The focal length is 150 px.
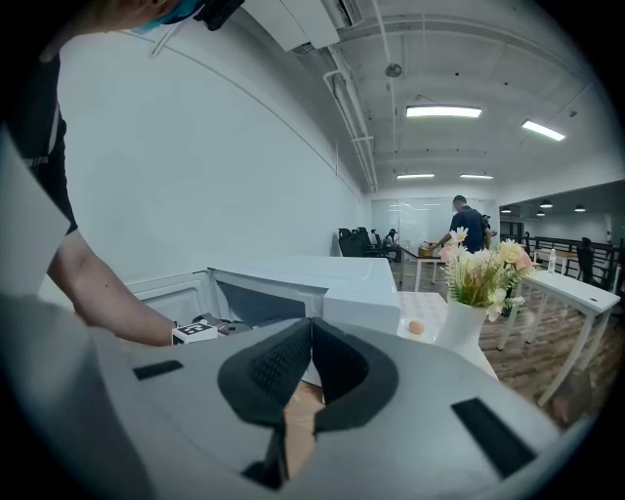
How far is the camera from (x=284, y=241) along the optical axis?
1.226m

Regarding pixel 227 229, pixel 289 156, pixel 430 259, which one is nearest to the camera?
pixel 227 229

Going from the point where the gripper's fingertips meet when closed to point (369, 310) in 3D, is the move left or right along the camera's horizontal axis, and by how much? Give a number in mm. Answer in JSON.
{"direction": "right", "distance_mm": 75}

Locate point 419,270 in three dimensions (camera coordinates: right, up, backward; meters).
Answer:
(1.456, -0.300, -1.726)

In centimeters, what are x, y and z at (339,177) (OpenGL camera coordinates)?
(49.6, 128.0, -249.1)

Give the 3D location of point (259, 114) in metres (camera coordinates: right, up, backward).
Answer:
(-0.398, 1.010, -0.853)

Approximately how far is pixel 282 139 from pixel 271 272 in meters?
1.318

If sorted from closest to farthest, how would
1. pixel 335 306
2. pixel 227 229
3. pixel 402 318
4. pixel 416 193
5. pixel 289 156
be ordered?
pixel 335 306, pixel 402 318, pixel 227 229, pixel 289 156, pixel 416 193

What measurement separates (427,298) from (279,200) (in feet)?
3.872

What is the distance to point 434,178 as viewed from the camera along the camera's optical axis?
3.713 metres

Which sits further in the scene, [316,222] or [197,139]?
[316,222]

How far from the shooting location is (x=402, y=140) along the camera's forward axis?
302.3 cm

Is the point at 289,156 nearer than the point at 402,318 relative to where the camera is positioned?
No

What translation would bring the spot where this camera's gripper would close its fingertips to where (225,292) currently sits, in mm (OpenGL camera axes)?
(-241, -74, -269)

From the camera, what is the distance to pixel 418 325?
39.5 cm

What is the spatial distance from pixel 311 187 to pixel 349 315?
5.347ft

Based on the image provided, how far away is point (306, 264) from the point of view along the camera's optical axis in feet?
1.241

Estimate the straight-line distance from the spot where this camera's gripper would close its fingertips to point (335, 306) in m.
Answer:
0.082

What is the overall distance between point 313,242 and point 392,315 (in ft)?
5.116

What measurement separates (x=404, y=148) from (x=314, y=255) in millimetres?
4325

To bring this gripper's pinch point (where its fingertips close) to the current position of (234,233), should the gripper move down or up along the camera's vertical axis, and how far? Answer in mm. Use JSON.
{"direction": "up", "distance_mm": 135}

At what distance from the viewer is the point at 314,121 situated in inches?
64.24

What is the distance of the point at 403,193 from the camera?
4314 millimetres

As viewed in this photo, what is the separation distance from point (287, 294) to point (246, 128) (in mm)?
1107

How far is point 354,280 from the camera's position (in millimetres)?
236

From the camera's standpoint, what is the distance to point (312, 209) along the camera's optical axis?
1654 millimetres

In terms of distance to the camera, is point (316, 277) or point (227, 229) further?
point (227, 229)
